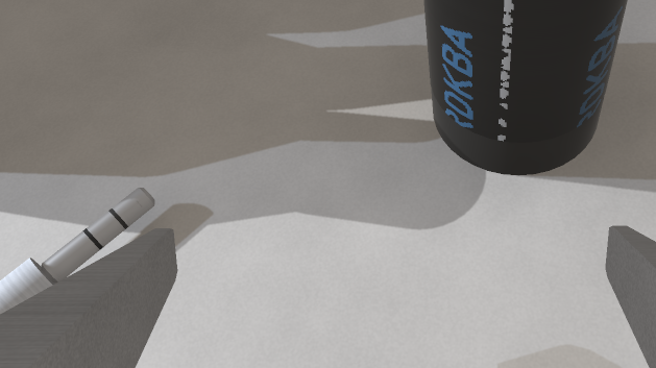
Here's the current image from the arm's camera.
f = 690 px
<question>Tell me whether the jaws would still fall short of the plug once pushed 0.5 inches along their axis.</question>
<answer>yep</answer>
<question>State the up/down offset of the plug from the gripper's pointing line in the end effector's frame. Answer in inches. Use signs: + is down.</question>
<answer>+0.7</answer>
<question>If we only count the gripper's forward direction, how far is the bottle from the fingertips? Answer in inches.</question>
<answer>0.5</answer>
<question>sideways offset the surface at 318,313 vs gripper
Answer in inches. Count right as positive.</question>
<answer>-0.7</answer>
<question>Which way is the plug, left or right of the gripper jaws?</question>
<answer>left</answer>
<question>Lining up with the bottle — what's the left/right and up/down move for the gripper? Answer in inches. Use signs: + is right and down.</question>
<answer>(+1.0, -1.8)</answer>
